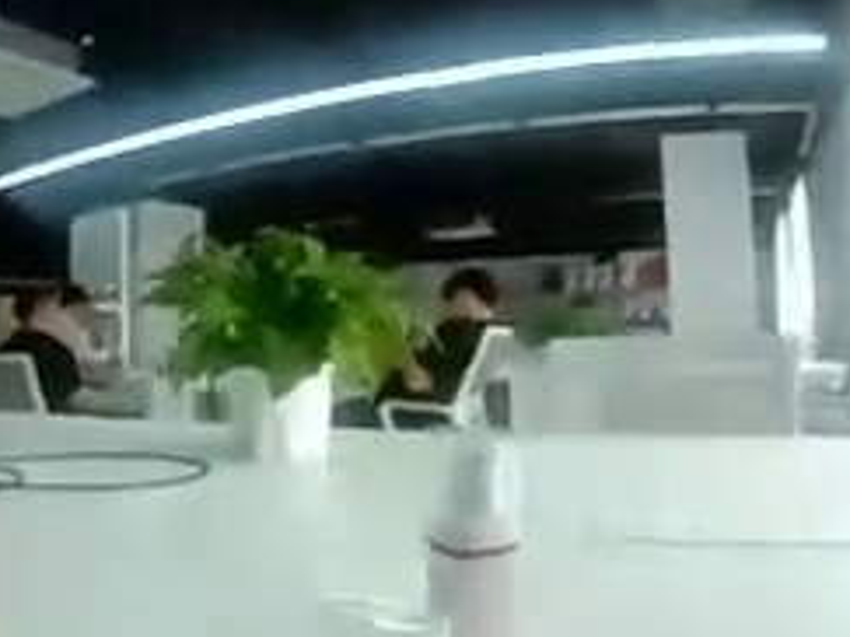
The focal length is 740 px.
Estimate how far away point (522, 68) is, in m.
3.994
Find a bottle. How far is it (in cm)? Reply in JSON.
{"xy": [480, 519], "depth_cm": 25.5}
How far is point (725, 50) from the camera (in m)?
3.681
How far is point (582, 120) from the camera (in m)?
4.968
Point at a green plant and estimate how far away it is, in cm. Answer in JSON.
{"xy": [278, 302], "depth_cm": 92.8}
